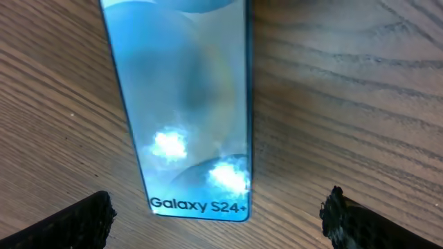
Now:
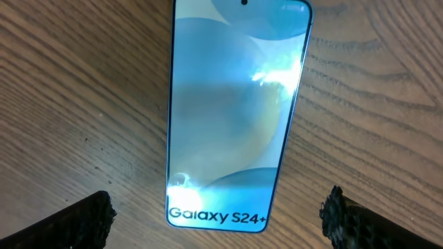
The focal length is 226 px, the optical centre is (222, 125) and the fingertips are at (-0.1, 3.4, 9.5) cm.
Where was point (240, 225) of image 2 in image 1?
[222, 214]
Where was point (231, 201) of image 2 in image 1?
[207, 190]
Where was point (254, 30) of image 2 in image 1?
[182, 3]
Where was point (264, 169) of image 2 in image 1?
[235, 156]
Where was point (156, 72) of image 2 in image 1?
[106, 66]
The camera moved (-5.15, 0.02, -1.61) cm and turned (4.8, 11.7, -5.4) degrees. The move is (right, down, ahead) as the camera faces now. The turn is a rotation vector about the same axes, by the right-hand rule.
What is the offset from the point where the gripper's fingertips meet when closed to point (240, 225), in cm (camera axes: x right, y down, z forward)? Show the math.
Same point in image 1: (222, 214)
Lens distortion: small
Corrected for the turn = (222, 214) rotated by (-4.8, -11.7, 5.4) degrees = (164, 237)
Shift in x = 164 - 240 = -76 px
Pixels from centre = 164 - 222 = -58 px
Depth = (focal length * move right - pixels from centre * move ahead) / shift = (226 * (-5.15) - (-58) * (-1.61)) / (-76) = (-1163.9 - 93.38) / (-76) = -1257.28 / (-76) = 16.5 cm
Right of the camera = (x - centre x) * depth / focal length = (240 - 222) * 16.5 / 226 = 1.3 cm
Down from the camera = (y - centre y) * depth / focal length = (225 - 125) * 16.5 / 226 = 7.3 cm
From the fingertips = (right, down, depth) - fingertips = (1.3, 7.3, 16.5) - (-0.1, 3.4, 9.5) = (1.4, 3.9, 7.0) cm
Between the fingers? no
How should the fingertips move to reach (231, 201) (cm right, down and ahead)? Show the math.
Same point in image 1: (207, 190)
Lens distortion: small
Corrected for the turn = (207, 190) rotated by (-4.8, -11.7, 5.4) degrees = (151, 210)
Shift in x = 151 - 231 = -80 px
Pixels from centre = 151 - 222 = -71 px
Depth = (focal length * move right - pixels from centre * move ahead) / shift = (226 * (-5.15) - (-71) * (-1.61)) / (-80) = (-1163.9 - 114.31) / (-80) = -1278.21 / (-80) = 16.0 cm
Right of the camera = (x - centre x) * depth / focal length = (231 - 222) * 16.0 / 226 = 0.6 cm
Down from the camera = (y - centre y) * depth / focal length = (201 - 125) * 16.0 / 226 = 5.4 cm
From the fingertips = (right, down, depth) - fingertips = (0.6, 5.4, 16.0) - (-0.1, 3.4, 9.5) = (0.7, 2.0, 6.5) cm
Between the fingers? no
